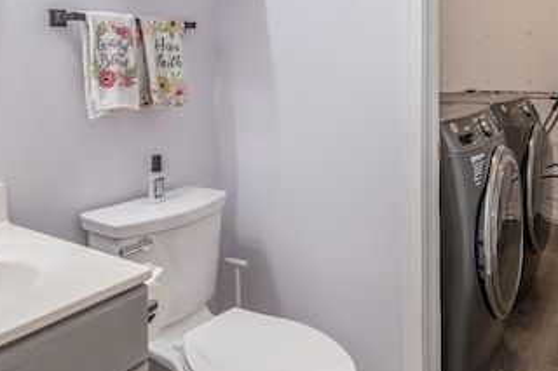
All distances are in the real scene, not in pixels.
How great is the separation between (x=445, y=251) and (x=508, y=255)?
368 mm

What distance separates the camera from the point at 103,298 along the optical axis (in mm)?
969

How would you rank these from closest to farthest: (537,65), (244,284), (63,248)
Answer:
1. (63,248)
2. (244,284)
3. (537,65)

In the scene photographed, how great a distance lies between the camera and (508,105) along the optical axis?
238 centimetres

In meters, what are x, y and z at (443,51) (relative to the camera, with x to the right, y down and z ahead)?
(1.34, -1.11, 4.32)

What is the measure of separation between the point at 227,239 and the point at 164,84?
69 centimetres

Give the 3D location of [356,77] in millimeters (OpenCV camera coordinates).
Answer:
(238, -337, 1634)

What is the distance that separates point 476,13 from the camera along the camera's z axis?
4.06 meters

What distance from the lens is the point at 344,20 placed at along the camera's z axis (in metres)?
1.62

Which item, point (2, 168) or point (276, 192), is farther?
point (276, 192)

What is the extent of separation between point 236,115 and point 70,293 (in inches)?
43.9

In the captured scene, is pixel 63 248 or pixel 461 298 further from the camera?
pixel 461 298

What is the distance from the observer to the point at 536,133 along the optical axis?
259cm

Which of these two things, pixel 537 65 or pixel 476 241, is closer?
pixel 476 241

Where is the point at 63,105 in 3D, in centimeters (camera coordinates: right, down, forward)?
(-60, -23, 146)

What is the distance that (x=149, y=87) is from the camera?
62.4 inches

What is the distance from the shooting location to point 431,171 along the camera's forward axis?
5.14 feet

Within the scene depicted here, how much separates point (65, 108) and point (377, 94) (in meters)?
0.90

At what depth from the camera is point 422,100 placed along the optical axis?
1.51m

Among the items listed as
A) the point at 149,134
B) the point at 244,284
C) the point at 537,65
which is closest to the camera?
the point at 149,134

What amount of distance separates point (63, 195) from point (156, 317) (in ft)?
1.39

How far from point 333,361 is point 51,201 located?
0.85 meters

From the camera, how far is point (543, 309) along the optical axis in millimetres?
2713
